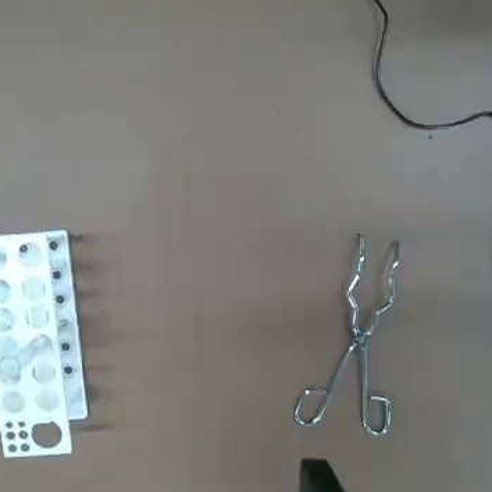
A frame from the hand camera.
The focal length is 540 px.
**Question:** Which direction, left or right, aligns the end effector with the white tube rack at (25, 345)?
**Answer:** Left!

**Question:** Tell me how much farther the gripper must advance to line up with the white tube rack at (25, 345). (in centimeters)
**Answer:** Roughly 36.6 centimeters.

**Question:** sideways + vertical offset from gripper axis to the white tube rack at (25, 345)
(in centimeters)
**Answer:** Left: 14.2 centimeters, down: 4.9 centimeters.

